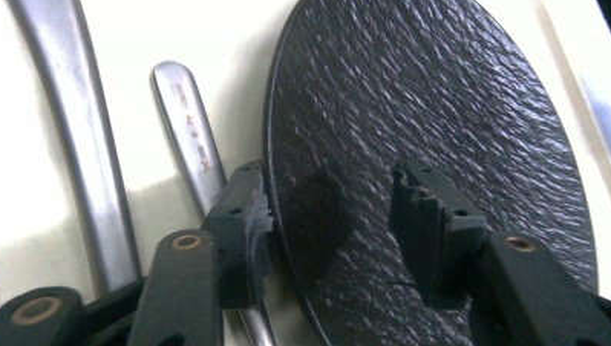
> I want to know how far point column 14, row 126 is from the camera. [meters]
0.083
> Point column 49, row 192 — depth, in meters?
0.084
> At what distance from the camera does point column 23, row 22 appear, in meters?
0.087
> Can you see whether point column 359, row 276 or point column 271, row 22 is farther from the camera?
point column 271, row 22
> Not the pixel distance, the real one: how far is point column 271, row 22 from point column 386, row 291, in meters?
0.106
